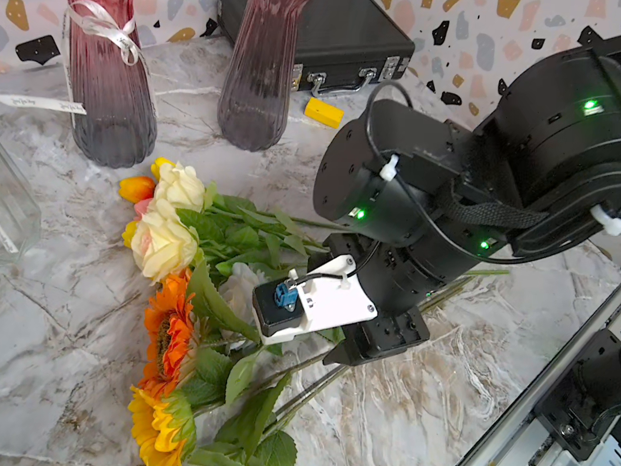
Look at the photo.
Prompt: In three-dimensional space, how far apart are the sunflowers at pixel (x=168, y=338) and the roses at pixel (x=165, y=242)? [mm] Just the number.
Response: 90

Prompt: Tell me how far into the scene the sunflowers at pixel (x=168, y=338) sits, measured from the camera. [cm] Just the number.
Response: 32.0

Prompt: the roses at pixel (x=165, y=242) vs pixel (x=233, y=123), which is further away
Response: pixel (x=233, y=123)

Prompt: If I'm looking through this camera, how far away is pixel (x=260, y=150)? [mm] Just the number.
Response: 594

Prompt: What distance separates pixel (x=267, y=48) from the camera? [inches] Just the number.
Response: 19.4

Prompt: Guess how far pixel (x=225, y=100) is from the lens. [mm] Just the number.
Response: 549

